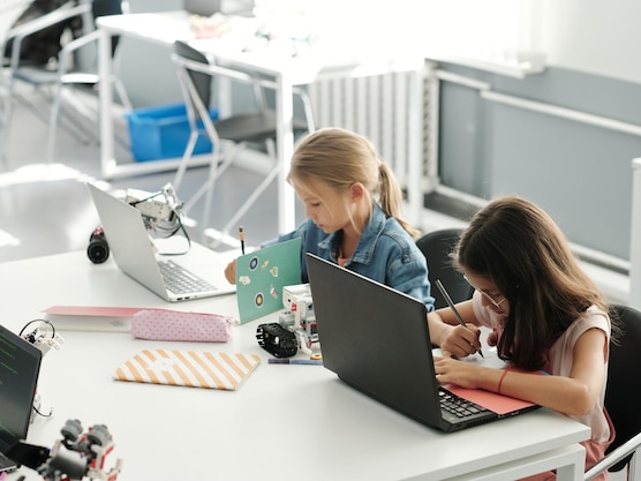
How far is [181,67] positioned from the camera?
4870 mm

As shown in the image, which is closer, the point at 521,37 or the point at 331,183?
the point at 331,183

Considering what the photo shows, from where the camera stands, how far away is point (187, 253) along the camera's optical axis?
294 cm

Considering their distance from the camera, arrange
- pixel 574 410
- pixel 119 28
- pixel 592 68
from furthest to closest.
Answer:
pixel 119 28
pixel 592 68
pixel 574 410

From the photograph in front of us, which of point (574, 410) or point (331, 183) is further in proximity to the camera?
point (331, 183)

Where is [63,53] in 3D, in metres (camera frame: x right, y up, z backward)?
(-1.37, 1.00, -6.11)

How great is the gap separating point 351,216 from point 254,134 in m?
2.25

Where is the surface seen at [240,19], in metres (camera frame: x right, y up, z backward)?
(-0.36, 0.99, -5.09)

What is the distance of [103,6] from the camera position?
6.22 metres

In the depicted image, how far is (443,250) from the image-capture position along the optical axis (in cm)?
276

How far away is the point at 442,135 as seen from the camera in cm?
518

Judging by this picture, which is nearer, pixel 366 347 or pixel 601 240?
pixel 366 347

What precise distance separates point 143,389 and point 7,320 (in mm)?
530

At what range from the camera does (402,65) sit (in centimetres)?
469

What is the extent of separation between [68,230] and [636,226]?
2.75 m

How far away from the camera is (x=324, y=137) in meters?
2.57

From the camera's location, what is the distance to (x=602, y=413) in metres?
2.07

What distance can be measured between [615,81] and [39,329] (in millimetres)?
2533

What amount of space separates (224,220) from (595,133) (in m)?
1.79

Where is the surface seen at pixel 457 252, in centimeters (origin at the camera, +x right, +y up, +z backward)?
(26, -2, -217)

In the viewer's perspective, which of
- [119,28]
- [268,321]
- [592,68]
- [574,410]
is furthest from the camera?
[119,28]

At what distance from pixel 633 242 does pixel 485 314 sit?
1211 mm

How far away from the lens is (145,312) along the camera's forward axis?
2400 mm
